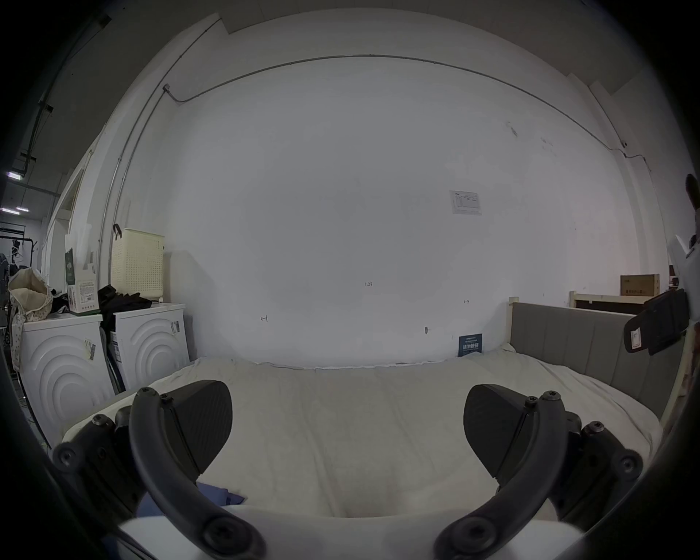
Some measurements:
closer one (the surface at column 352, row 436, the surface at column 392, row 310)	The surface at column 352, row 436.
the surface at column 280, row 241 z-depth	122 centimetres.
depth to the surface at column 518, row 229	116 centimetres.
